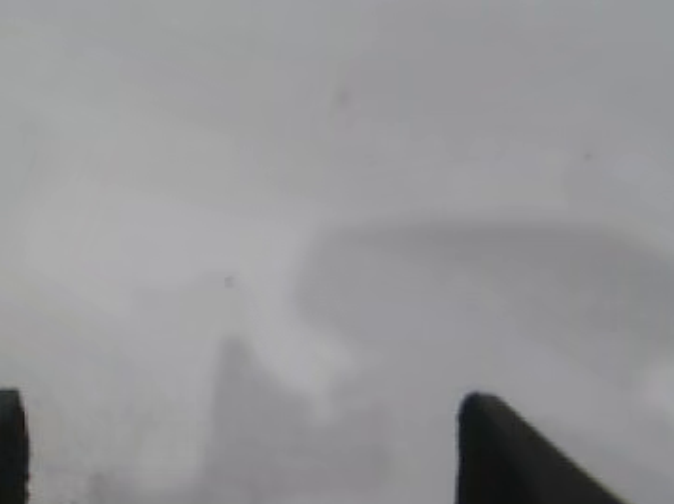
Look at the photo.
| depth to the surface at 114,201 (mm) | 227 |
| 3D distance between the surface at 337,151 and the surface at 114,201 (mm) | 55 |
| sensor-to-surface at 335,478 distance (mm) | 209 |
| depth at the surface at 244,489 (mm) | 212 |
| depth reading for the surface at 261,297 (mm) | 217 |
| camera range to the surface at 337,151 (mm) | 219 |
